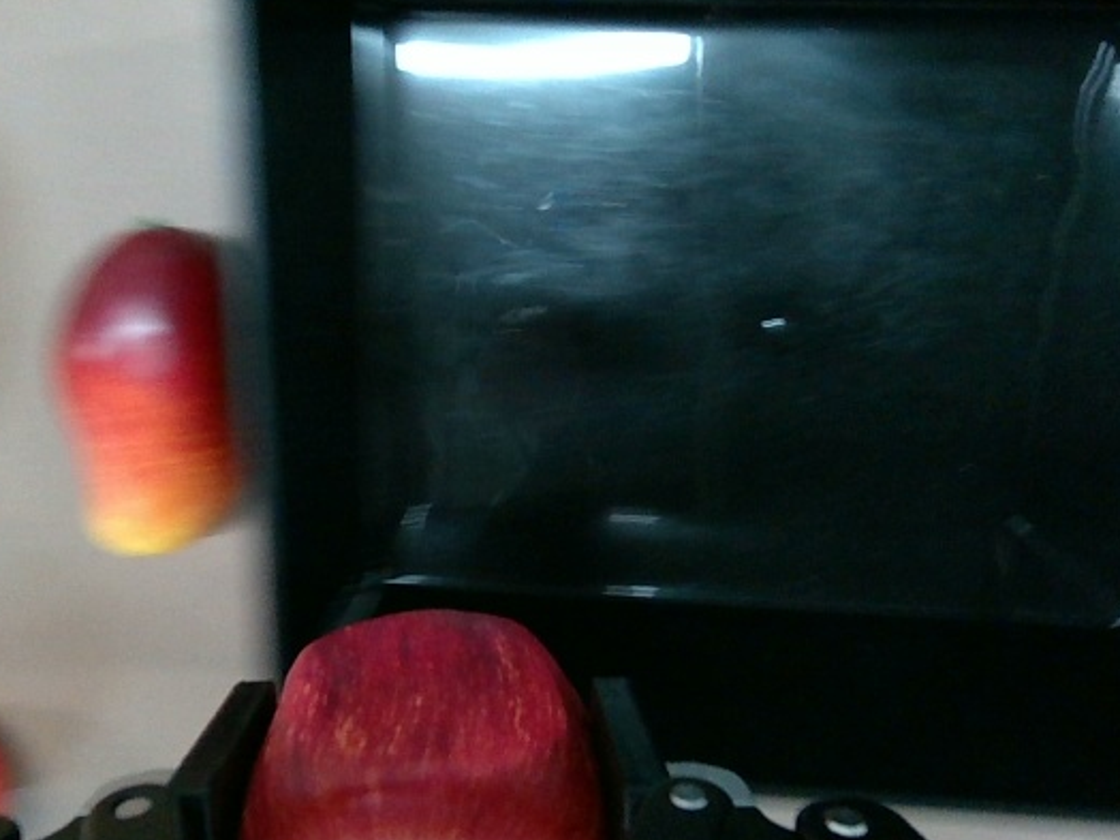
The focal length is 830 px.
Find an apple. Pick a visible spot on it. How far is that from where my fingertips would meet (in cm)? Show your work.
Where the fingertips would meet: pixel (435, 717), depth ≈ 16.4 cm
Apple: pixel (417, 759), depth ≈ 12.0 cm
Ahead = object depth − fingertip depth = 12.0 − 16.4 = -4.4 cm
Right of the fingertips ≈ 0.0 cm
Down from the fingertips ≈ -1.1 cm
Distance = √(ahead² + right² + down²) = √((-4.4)² + 0.0² + (-1.1)²) = 4.5 cm
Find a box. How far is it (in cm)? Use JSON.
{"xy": [302, 310], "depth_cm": 24.6}
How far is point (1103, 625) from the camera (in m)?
0.319
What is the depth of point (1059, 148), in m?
0.275
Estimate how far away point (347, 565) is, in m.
0.310
